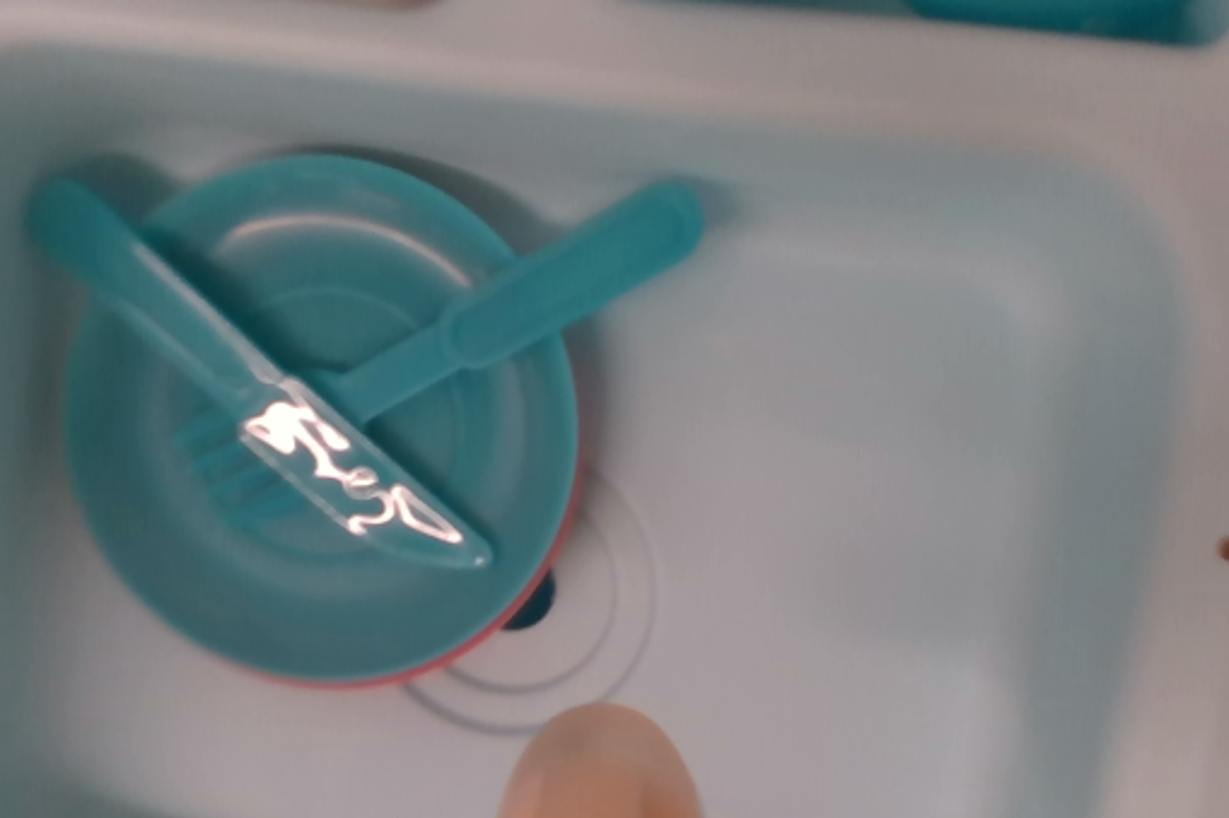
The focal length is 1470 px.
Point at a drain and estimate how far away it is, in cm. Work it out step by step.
Position in the image: (571, 647)
Edges: (477, 727), (643, 539)
Span in the image = sqrt((643 - 477)^2 + (727 - 539)^2) = 251 px
True span: about 5.1 cm
Distance from the camera = focal length * true span / span in the image = 1470 * 5.1 / 251 = 29.9 cm
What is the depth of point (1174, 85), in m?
0.21
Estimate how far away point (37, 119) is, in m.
0.26
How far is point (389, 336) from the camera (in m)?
0.28
